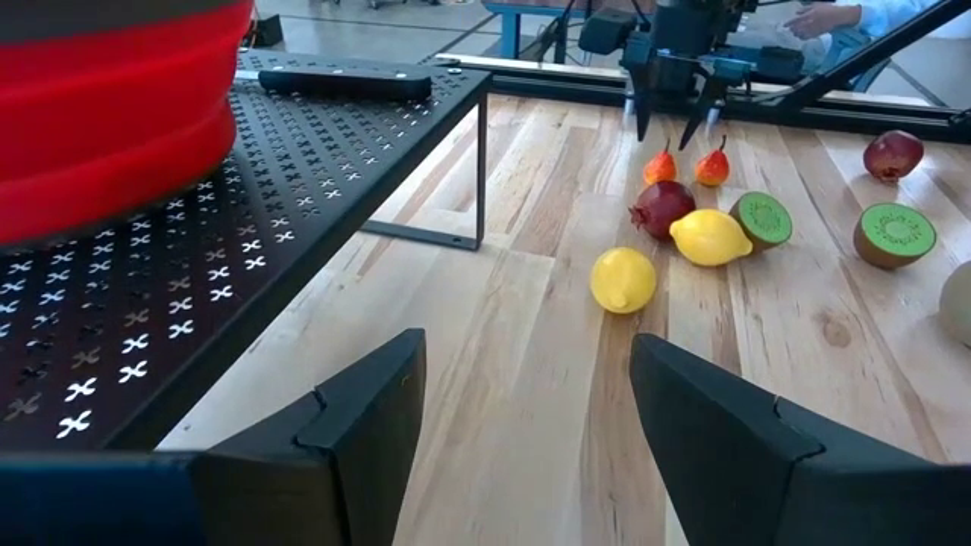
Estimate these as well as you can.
Input: Tell me the along-axis distance from the gripper's tips to the slim dark knife at [342, 84]. [cm]
Output: 20.9
Input: In which direction and by how much should the end effector translate sideways to align with the slim dark knife at [342, 84] (cm)?
Output: left 9.6
